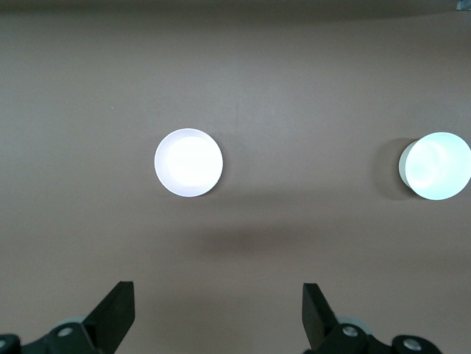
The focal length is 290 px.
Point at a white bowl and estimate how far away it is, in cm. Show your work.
Pixel: (436, 162)
Opposite edges: (434, 133), (434, 199)
Size in the image = 199 - 133 = 66 px
True size ≈ 11.9 cm
Distance from the camera = focal length · true size / size in the image = 290 · 11.9 / 66 = 52.3 cm
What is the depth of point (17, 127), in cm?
53.9
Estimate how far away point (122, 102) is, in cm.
53.3
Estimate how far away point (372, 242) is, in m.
0.555
